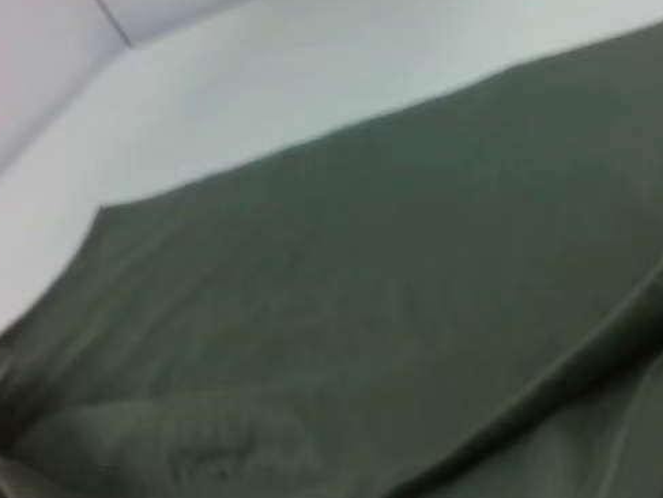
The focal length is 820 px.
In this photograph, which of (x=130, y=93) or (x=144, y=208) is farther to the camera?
(x=130, y=93)

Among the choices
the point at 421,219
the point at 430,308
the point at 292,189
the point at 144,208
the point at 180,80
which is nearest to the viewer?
the point at 430,308

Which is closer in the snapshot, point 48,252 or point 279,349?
point 279,349

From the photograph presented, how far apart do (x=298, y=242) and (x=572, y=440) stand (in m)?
0.262

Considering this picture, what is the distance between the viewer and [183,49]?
1069 mm

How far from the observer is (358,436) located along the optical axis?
0.357 metres

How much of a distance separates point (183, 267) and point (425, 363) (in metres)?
0.257

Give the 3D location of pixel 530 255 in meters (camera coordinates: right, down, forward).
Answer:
(0.096, 0.003, 0.395)

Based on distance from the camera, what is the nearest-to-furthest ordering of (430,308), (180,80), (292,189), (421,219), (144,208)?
(430,308), (421,219), (292,189), (144,208), (180,80)

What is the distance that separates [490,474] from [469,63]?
37.4cm

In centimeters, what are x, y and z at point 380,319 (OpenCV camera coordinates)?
(2.5, 3.6, 41.7)

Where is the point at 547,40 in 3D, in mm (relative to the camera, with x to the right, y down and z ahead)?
(149, -144, 568)

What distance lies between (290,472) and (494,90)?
303 mm

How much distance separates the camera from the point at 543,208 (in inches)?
16.50

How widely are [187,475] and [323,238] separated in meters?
0.174

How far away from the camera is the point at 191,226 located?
0.629 meters

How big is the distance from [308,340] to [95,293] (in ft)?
0.821

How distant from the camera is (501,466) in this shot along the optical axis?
1.003 feet

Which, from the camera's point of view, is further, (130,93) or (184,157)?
(130,93)

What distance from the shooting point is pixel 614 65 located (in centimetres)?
49.3

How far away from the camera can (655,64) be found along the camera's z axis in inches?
18.57

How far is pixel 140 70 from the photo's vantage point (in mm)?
1101

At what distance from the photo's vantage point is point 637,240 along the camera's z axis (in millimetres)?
364
